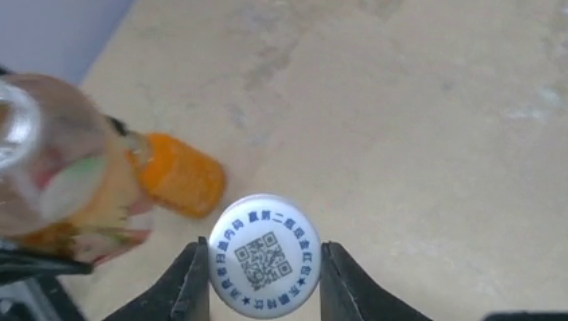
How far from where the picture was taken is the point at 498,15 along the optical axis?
1.529 ft

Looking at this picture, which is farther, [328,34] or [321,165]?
[328,34]

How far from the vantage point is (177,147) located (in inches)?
20.46

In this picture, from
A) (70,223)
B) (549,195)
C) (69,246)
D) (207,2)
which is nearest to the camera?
(70,223)

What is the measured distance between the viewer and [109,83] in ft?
2.432

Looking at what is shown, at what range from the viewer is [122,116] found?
27.56 inches

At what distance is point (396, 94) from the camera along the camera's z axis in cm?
49.5

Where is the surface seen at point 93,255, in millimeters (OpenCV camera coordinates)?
(-93, 46, 288)

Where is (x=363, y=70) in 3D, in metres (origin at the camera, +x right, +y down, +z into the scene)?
(0.071, -0.082, 0.522)

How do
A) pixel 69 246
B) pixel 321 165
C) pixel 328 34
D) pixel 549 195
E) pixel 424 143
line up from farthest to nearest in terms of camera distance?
1. pixel 328 34
2. pixel 321 165
3. pixel 424 143
4. pixel 549 195
5. pixel 69 246

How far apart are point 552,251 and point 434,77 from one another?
0.166m

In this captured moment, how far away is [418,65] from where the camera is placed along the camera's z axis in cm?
49.3

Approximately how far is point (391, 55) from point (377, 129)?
0.229 ft

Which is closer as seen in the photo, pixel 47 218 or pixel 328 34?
pixel 47 218

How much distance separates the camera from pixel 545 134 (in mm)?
414

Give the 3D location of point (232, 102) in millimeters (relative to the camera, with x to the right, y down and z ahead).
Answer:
(-53, -60, 601)

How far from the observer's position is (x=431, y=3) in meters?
0.505

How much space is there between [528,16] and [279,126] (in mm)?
236

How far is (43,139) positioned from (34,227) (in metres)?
0.040

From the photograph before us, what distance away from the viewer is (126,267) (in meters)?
0.605

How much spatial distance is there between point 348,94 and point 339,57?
0.142ft

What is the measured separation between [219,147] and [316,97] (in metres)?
0.116

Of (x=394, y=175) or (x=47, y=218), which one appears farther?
(x=394, y=175)
